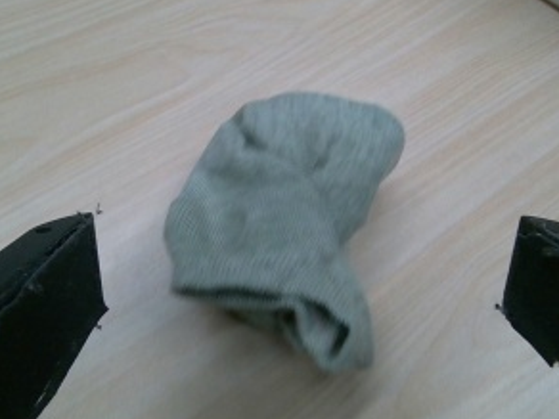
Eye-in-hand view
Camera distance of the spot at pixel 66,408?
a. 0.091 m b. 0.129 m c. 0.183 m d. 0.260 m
b
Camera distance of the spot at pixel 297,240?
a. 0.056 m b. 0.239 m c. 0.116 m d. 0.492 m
c
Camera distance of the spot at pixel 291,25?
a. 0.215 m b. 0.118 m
a
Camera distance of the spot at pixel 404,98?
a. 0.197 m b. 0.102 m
a
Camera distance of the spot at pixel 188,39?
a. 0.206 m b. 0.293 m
a
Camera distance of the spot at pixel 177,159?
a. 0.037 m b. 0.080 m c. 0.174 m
c
